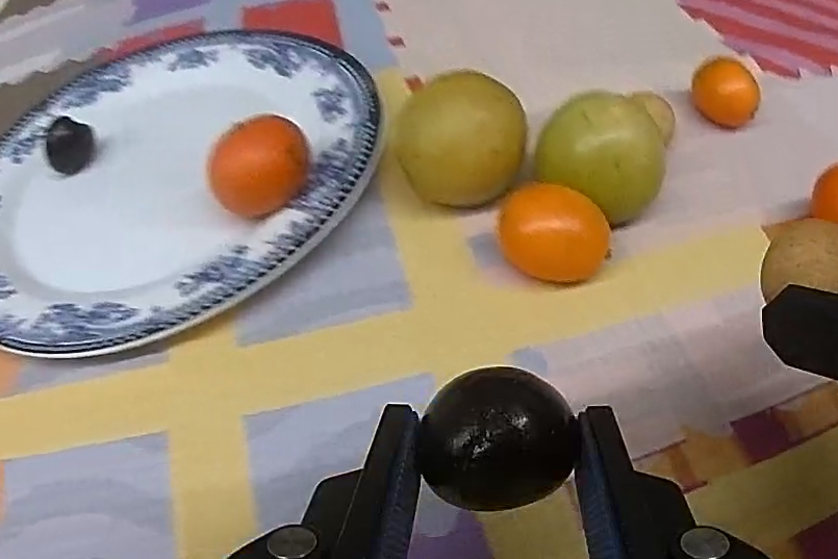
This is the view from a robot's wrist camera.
Input: Were this image turned on its side clockwise, would the orange at pixel (257, 162) be shown above or below the dark round fruit at pixel (501, 435)?
A. above
B. below
Output: A.
Input: To grab the orange at pixel (257, 162), should the gripper move toward the left or right side of the image?
A. right
B. left
Output: B.
Input: Imagine arms parked at each side of the frame. Which arm, left or right, would need to stretch less to reach the blue-and-white plate at pixel (113, 256)?
A. right
B. left
Output: B.
Input: Towing the orange at pixel (257, 162) and the dark round fruit at pixel (501, 435) away from the lens together, is the orange at pixel (257, 162) the trailing one?
A. no
B. yes
Output: A.
Input: A gripper starting at the camera moves straight at a fixed speed. Which of the orange at pixel (257, 162) or the dark round fruit at pixel (501, 435) takes more time to reach?
A. the dark round fruit
B. the orange
Output: B.
